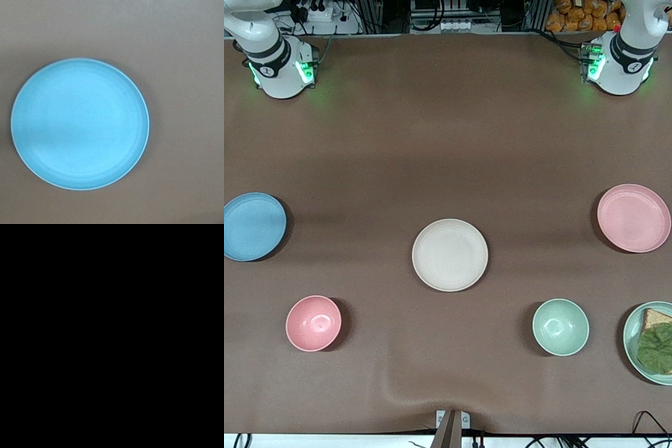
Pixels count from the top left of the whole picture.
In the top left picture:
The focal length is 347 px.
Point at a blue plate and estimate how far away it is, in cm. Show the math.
Location: (79, 124)
Endpoints: (32, 76), (128, 172)
Size in the image = √((128 - 32)² + (172 - 76)²) = 136 px
Physical size ≈ 20.7 cm
Distance from the camera = focal length · physical size / size in the image = 347 · 20.7 / 136 = 52.8 cm
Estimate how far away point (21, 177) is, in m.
0.56
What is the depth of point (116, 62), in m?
0.50
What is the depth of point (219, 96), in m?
0.52
